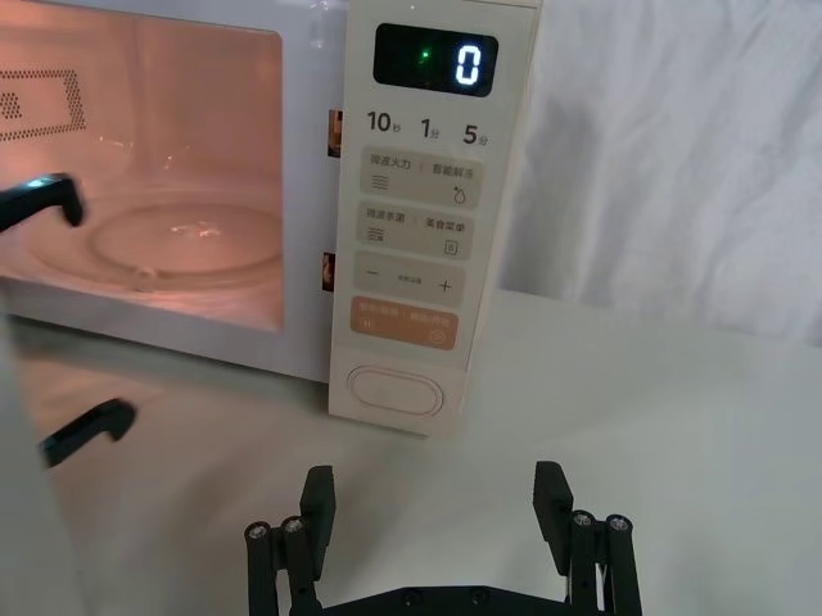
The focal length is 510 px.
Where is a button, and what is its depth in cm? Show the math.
Pixel: (396, 389)
Edge pixels: (349, 382), (443, 401)
Apparent size = √((443 − 349)² + (401 − 382)²) = 96 px
True size ≈ 5.7 cm
Depth = focal length × true size / apparent size = 510 × 5.7 / 96 = 30.3 cm
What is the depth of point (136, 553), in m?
0.238
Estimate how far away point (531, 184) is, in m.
0.577
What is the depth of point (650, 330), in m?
0.497
